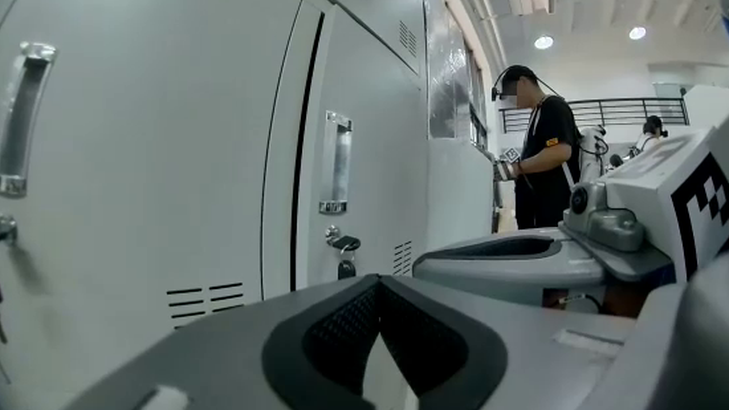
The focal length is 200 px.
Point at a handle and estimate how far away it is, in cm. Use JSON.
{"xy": [337, 128], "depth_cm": 23.8}
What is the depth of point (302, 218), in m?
0.201
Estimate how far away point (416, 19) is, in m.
0.424
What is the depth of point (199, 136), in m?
0.126
